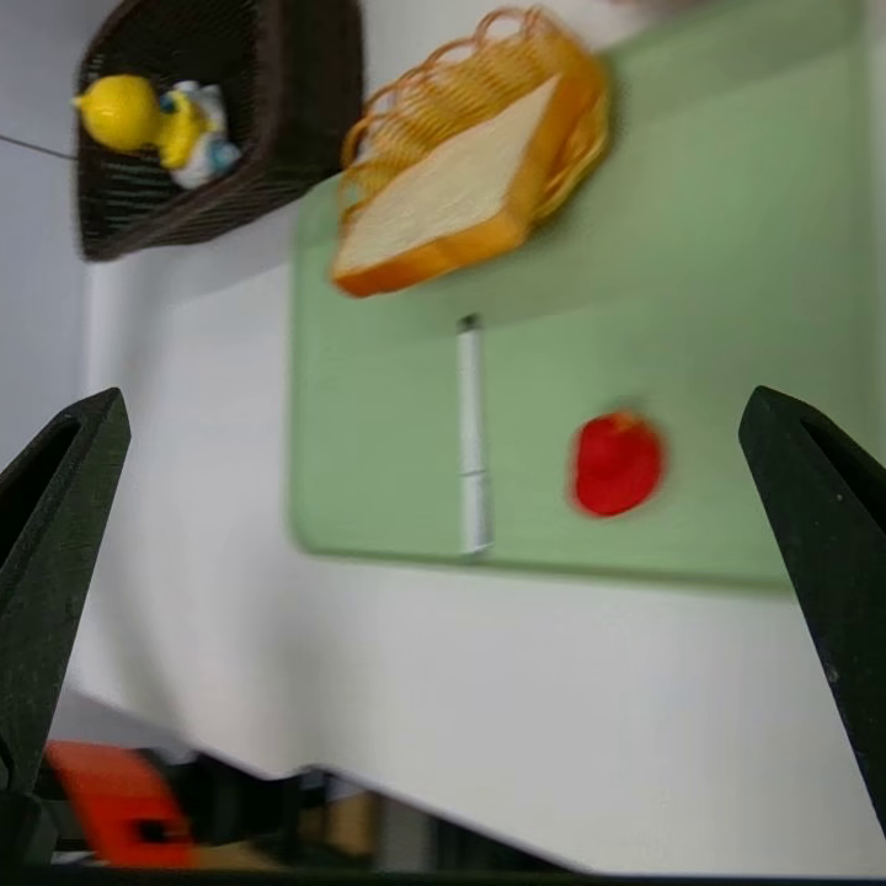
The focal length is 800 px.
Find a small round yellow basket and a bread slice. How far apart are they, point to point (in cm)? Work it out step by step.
Small round yellow basket: at (485, 69), depth ≈ 41.8 cm
Bread slice: at (452, 213), depth ≈ 37.5 cm
Difference in the image plane ≈ 9.2 cm
Depth difference = 41.8 − 37.5 = 4.3 cm
Total distance = √(difference in the image plane² + depth difference²) = √(9.2² + 4.3²) = 10.2 cm
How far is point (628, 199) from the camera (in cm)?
39.6
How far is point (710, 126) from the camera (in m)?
0.366
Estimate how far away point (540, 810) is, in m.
0.407
